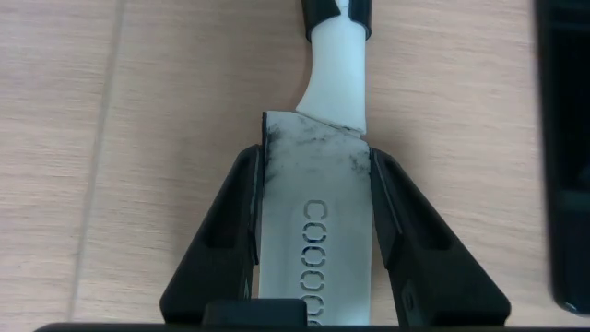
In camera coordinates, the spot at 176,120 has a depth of 13.7 centimetres.
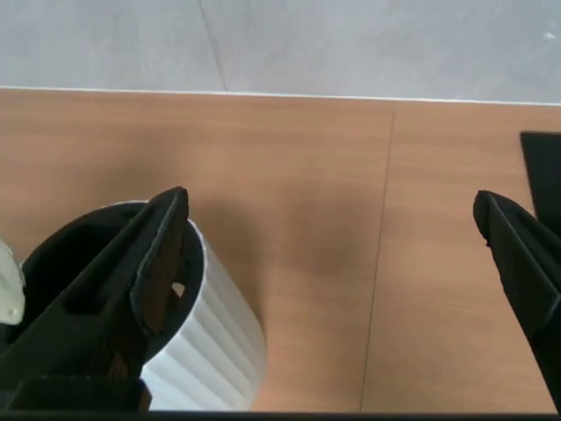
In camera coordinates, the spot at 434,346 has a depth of 39.3 centimetres.
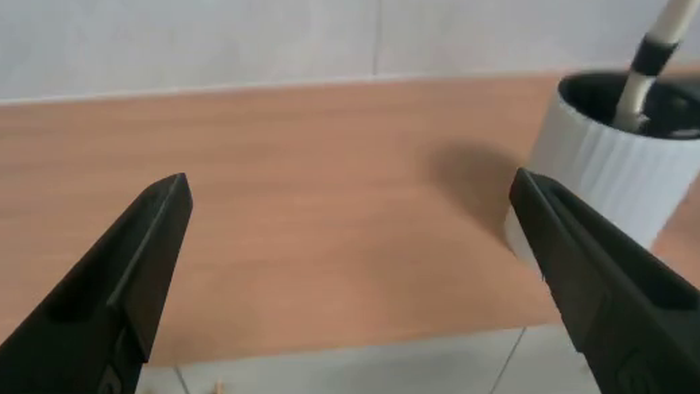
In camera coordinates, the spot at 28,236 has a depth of 52.6 centimetres.
